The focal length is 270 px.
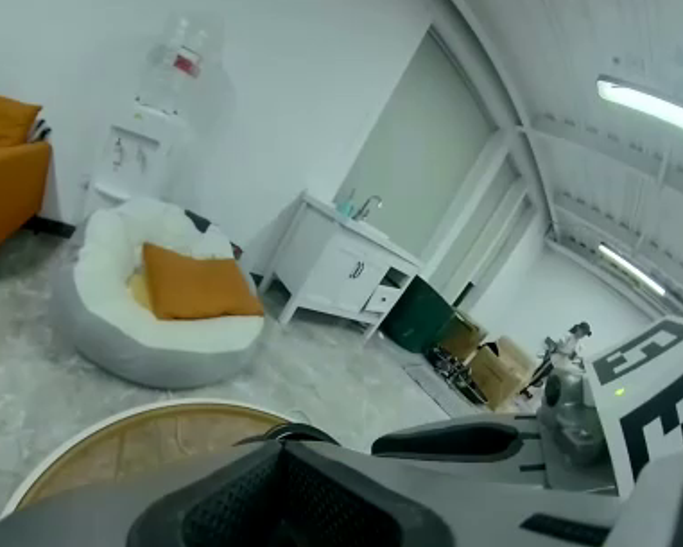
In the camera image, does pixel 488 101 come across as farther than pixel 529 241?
No

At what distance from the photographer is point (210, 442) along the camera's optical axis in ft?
1.198

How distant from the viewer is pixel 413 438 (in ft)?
0.530

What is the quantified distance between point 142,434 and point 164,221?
41.94 inches

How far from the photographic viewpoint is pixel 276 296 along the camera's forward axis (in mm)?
2037

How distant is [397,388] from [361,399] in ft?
1.584

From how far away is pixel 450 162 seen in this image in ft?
9.108

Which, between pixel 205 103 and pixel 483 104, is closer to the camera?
pixel 205 103

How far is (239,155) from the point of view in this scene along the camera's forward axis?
152.7 cm

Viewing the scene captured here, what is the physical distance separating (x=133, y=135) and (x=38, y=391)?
1066 millimetres

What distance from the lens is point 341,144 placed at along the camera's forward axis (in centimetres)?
188.5

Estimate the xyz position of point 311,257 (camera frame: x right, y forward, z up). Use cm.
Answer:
(-18.7, 169.6, 10.3)

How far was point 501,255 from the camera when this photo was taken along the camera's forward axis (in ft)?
14.292

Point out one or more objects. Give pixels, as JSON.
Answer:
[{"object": "orange sofa", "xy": [13, 192]}]

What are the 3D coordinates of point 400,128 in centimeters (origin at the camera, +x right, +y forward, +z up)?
(52.2, 220.7, 120.8)

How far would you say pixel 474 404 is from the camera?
2.415 metres

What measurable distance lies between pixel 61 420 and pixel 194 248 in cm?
95.8

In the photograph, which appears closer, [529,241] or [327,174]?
[327,174]
